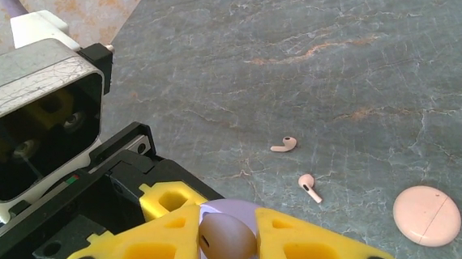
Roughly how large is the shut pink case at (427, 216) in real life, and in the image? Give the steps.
Actual size ≈ 4.9 cm
Opposite edges: (427, 186), (427, 246)
Apparent size = 246 - 186 = 60 px
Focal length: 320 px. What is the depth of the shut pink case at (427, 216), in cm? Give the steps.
Distance from the camera = focal length * actual size / apparent size = 320 * 4.9 / 60 = 26.1 cm
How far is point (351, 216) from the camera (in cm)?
30.8
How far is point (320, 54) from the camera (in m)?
0.413
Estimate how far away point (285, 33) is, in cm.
45.9
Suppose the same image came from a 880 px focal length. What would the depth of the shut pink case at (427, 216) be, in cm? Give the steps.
Distance from the camera = focal length * actual size / apparent size = 880 * 4.9 / 60 = 71.9 cm
